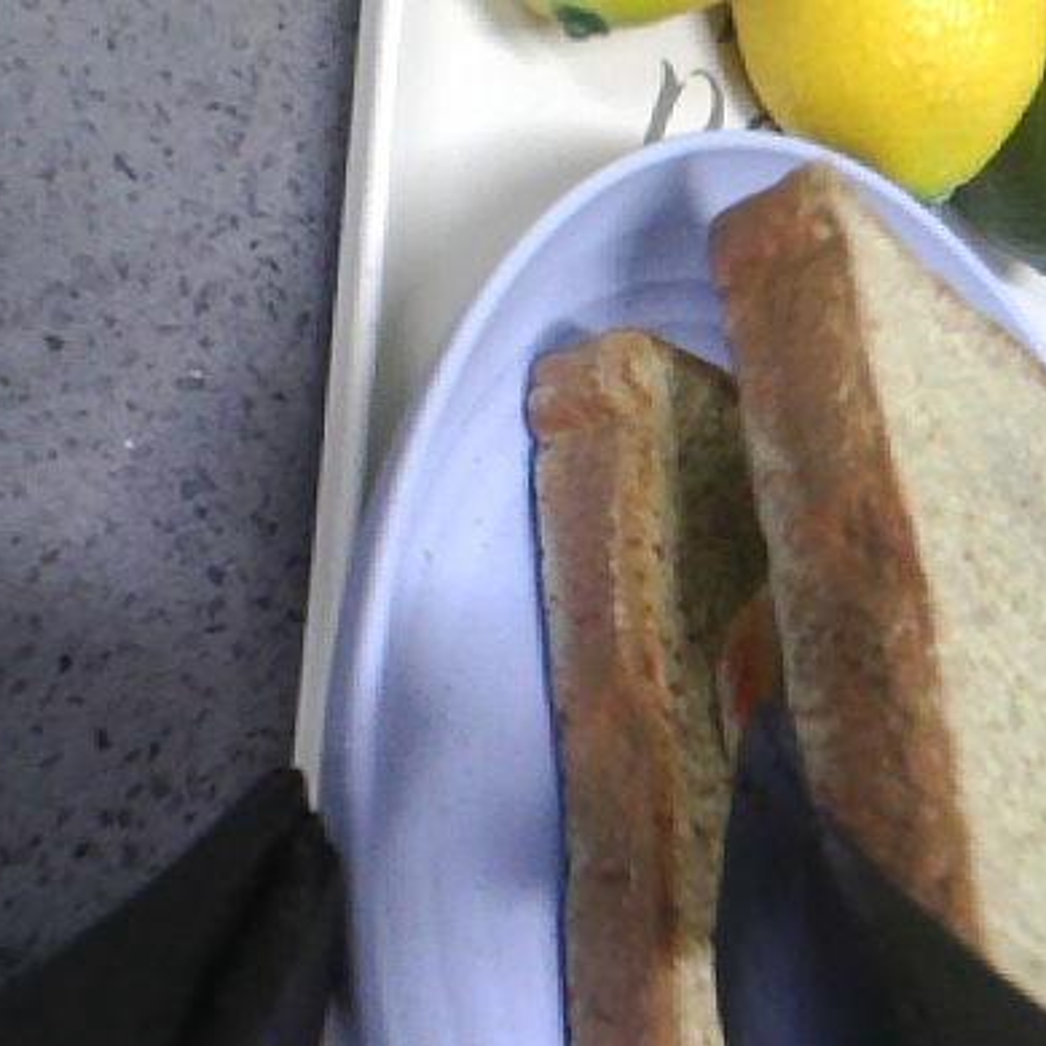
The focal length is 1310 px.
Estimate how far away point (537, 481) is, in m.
0.184
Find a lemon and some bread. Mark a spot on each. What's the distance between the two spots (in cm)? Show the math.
Lemon: pixel (913, 87), depth ≈ 23.1 cm
Bread: pixel (650, 543), depth ≈ 17.3 cm
Offset in the image plane ≈ 9.6 cm
Depth offset = 23.1 − 17.3 = 5.8 cm
Straight-line distance = √(offset in the image plane² + depth offset²) = √(9.6² + 5.8²) = 11.2 cm
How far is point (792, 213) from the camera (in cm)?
16.5
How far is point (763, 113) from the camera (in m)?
0.264
